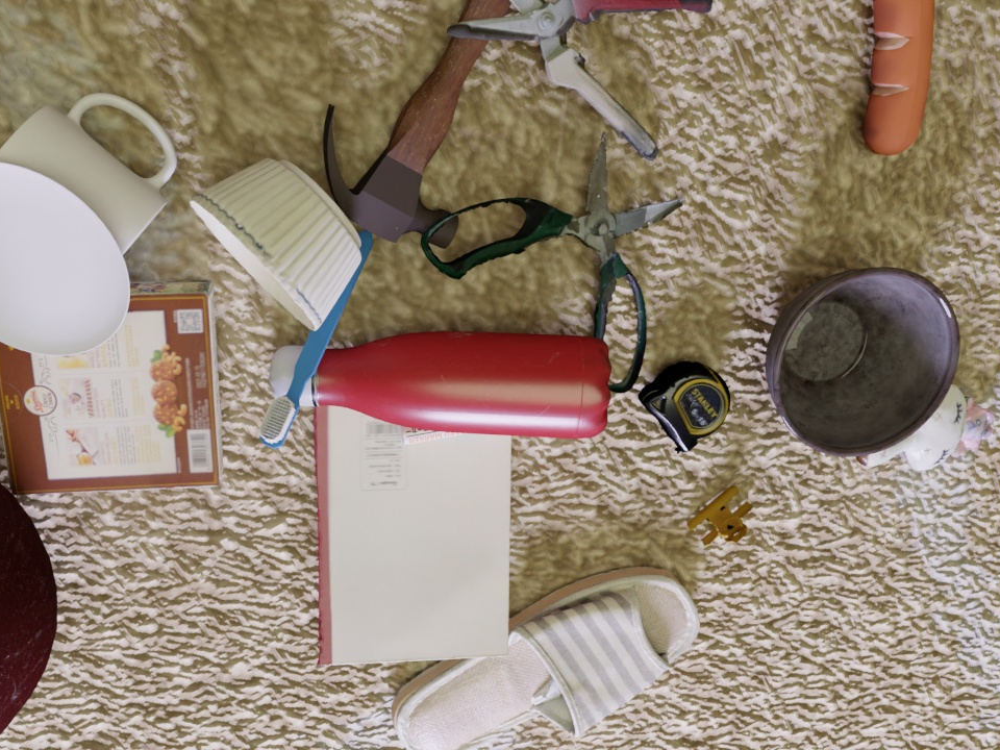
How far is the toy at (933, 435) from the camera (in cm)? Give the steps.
Edge pixels: (866, 466), (962, 392)
True size across the view: about 9.9 cm
Size in the image = sqrt((962 - 866)^2 + (466 - 392)^2) = 121 px
Focal length: about 960 px
Distance from the camera = focal length * true size / size in the image = 960 * 9.9 / 121 = 78.5 cm
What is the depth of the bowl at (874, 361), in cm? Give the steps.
Edge pixels: (765, 361), (957, 361)
True size across the view: about 14.7 cm
Size in the image = 957 - 765 = 192 px
Distance from the camera = focal length * true size / size in the image = 960 * 14.7 / 192 = 73.5 cm
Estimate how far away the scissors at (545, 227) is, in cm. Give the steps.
Edge pixels: (422, 233), (635, 381)
True size across the view: about 18.9 cm
Size in the image = sqrt((635 - 422)^2 + (381 - 233)^2) = 259 px
Distance from the camera = focal length * true size / size in the image = 960 * 18.9 / 259 = 70.1 cm
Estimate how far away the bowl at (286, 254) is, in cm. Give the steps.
Edge pixels: (204, 188), (327, 316)
True size across the view: about 11.6 cm
Size in the image = sqrt((327 - 204)^2 + (316 - 188)^2) = 178 px
Distance from the camera = focal length * true size / size in the image = 960 * 11.6 / 178 = 62.6 cm
